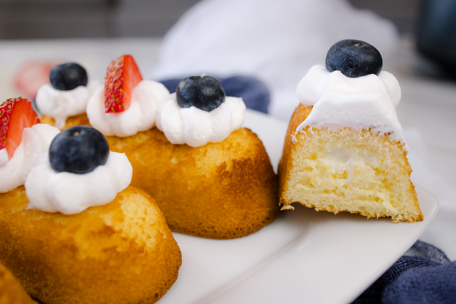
range to the blueberry at (78, 150): 158 millimetres.
the halved cake at (348, 144) depth (from camera): 184 millimetres.
the whipped cream swirl at (351, 102) depth from viewpoint: 176 millimetres.
the surface at (312, 141) camera range: 186 millimetres.
depth at the surface at (183, 134): 193 millimetres.
the surface at (174, 124) depth estimate: 192 millimetres.
the surface at (323, 196) distance from viewpoint: 191 millimetres.
